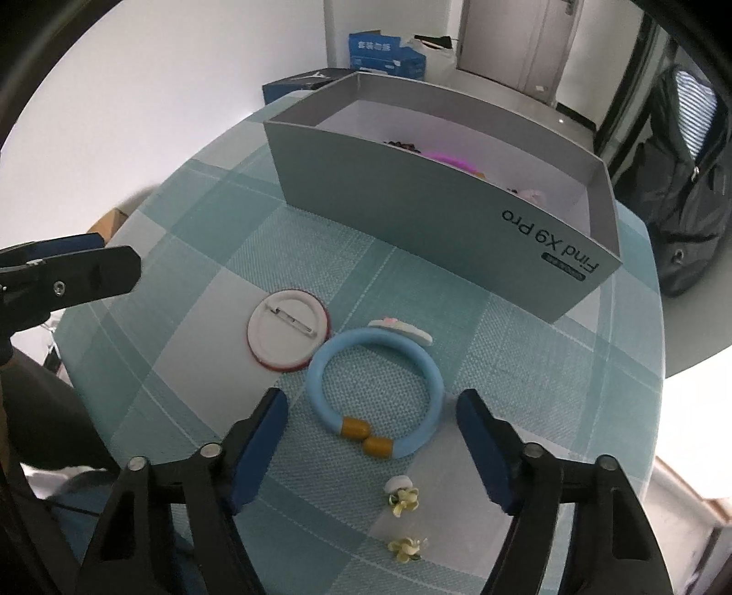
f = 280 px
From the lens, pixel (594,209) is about twelve centimetres away.
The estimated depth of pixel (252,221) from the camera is sixteen centimetres.
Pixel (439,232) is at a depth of thirteen centimetres.
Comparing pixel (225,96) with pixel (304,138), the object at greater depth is pixel (225,96).
